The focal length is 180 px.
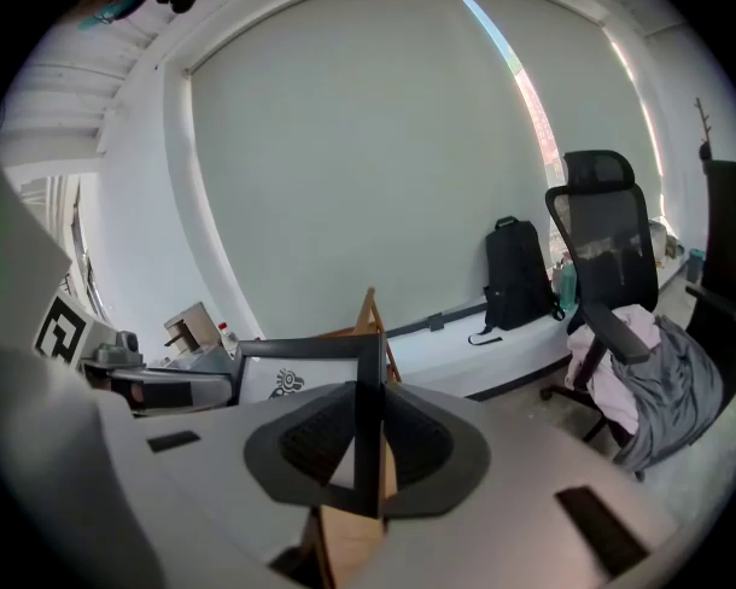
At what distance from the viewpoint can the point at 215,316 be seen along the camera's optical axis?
0.774 m

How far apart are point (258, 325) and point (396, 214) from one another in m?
0.958

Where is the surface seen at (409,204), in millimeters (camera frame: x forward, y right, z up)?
(742, 183, 395)

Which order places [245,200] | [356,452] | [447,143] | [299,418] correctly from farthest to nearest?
[245,200]
[447,143]
[356,452]
[299,418]

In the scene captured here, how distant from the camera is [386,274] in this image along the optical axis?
33.73 inches

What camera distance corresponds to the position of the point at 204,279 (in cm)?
71.1

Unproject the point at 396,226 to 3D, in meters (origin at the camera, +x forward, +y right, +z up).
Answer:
(0.779, 0.126, 0.304)

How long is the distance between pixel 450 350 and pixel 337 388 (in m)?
0.826

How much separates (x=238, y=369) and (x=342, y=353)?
11.1 centimetres

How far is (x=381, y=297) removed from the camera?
2.940 ft

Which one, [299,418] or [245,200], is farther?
[245,200]

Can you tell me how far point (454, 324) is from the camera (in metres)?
0.950

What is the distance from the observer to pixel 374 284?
874 mm

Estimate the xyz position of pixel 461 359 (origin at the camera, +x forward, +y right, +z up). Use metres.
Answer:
(0.720, 0.408, -0.282)

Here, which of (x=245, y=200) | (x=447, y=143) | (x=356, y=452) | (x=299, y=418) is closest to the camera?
(x=299, y=418)

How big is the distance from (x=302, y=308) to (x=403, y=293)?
0.527 metres

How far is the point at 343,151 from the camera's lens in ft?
2.194

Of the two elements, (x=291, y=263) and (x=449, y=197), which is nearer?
(x=449, y=197)

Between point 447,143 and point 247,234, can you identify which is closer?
point 447,143

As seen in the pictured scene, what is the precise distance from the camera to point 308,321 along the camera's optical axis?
3.108ft

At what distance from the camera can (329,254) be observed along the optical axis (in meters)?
0.828

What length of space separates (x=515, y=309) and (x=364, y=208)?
2.720ft

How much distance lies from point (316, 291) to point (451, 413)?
2.866 ft
